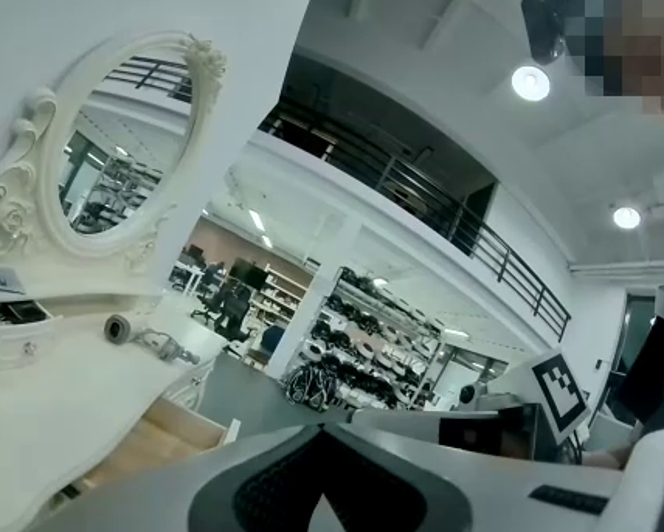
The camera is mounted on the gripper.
point 498,301 z distance from camera (meters): 3.6
measured distance point 348,338 to point 193,281 (meters): 3.7
point 436,132 z-depth (meters): 4.0
camera-nearest of point 193,281 and point 470,222: point 470,222
depth to point 204,157 (meters): 0.9
camera depth of point 464,163 (meters): 4.2
point 348,338 camera depth (meters): 3.2
point 436,132–point 204,157 distance (meters): 4.5
